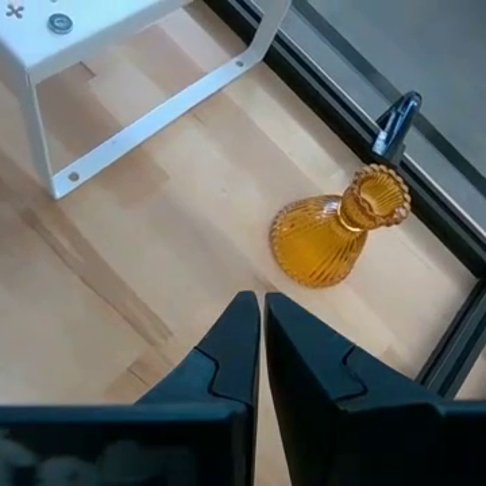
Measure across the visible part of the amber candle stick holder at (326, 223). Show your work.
Physical span ~ 10.0 cm
Edge pixels: (285, 270), (389, 169)
Span in pixels = sqrt((389 - 285)**2 + (270 - 169)**2) = 145 px
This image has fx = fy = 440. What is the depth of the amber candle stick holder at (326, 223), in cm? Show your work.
Depth = focal length * physical span / span in pixels = 440 * 10.0 / 145 = 30.3 cm
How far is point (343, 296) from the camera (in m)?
0.326
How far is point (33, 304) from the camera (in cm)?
26.8
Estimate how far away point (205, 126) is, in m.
0.345
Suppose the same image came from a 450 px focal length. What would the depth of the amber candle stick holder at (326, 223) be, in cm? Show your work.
Depth = focal length * physical span / span in pixels = 450 * 10.0 / 145 = 31.0 cm
